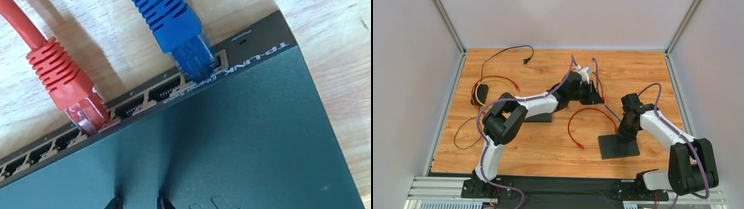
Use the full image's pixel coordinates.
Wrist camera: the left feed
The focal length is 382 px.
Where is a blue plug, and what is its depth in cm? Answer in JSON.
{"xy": [177, 21], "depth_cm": 10.8}
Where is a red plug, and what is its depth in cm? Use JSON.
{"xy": [70, 84], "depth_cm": 12.4}
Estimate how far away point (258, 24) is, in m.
0.119
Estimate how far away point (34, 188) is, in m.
0.145
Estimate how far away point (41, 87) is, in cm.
14.4
